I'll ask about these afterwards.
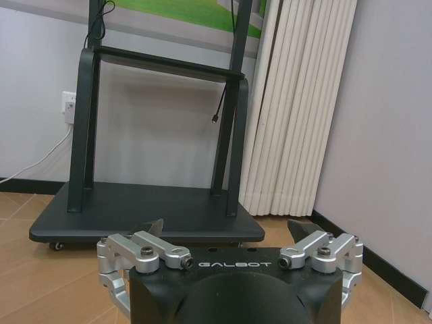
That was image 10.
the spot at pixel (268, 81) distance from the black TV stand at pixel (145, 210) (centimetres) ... 68
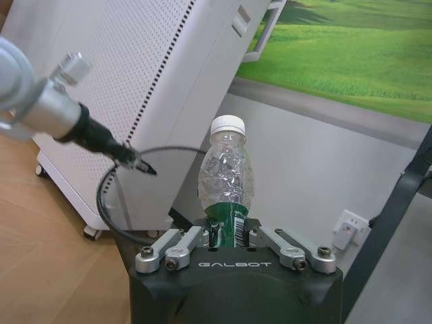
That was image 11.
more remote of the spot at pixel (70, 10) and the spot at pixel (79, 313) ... spot at pixel (70, 10)
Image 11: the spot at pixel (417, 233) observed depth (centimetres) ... 73
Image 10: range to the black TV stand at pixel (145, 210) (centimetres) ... 90
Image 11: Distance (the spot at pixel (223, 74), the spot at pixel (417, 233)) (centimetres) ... 76
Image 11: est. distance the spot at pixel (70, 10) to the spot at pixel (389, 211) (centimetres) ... 159
